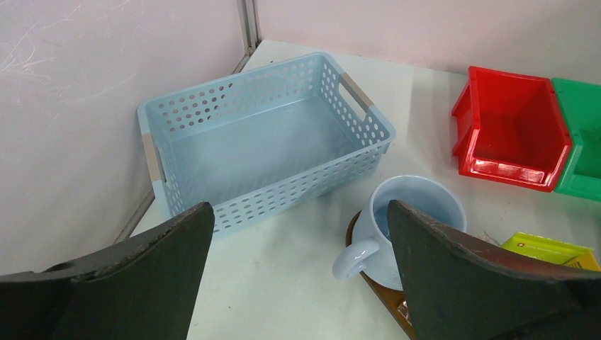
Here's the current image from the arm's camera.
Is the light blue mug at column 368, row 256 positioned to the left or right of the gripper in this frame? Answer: From what I can see, right.
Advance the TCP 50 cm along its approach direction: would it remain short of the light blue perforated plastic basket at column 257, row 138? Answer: no
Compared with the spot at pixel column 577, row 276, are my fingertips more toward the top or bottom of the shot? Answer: The fingertips are closer to the top edge than the spot at pixel column 577, row 276.
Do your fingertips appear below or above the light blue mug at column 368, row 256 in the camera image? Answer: In the camera image, the fingertips are above the light blue mug at column 368, row 256.
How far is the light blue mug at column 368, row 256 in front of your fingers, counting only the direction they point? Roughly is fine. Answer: Approx. 5 cm.
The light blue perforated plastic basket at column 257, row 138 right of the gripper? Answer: no
